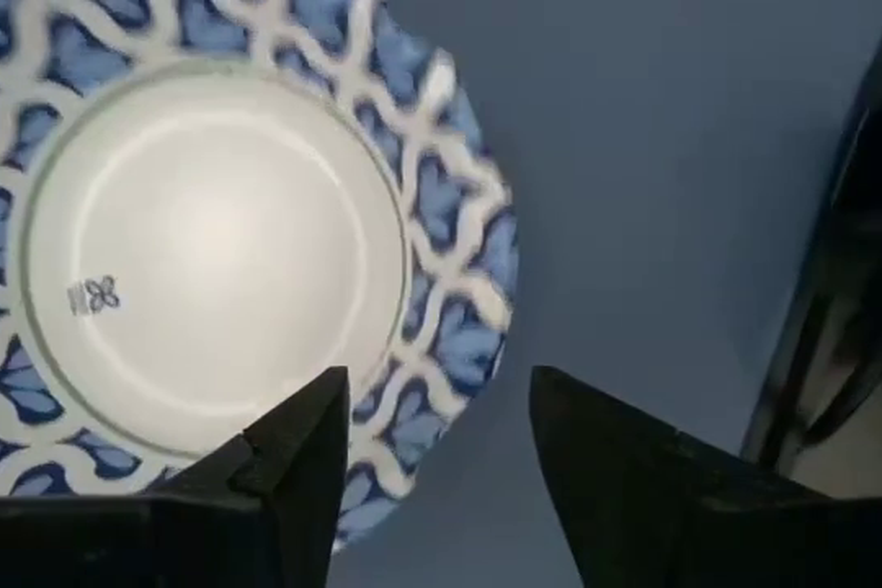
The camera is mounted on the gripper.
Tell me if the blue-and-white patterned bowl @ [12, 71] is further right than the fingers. No
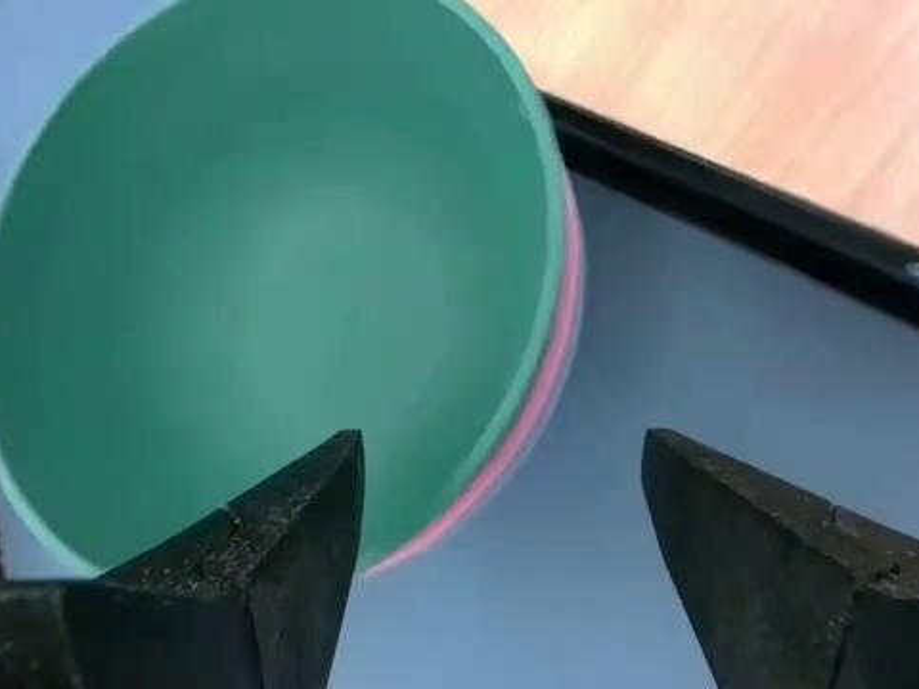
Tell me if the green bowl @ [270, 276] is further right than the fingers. No
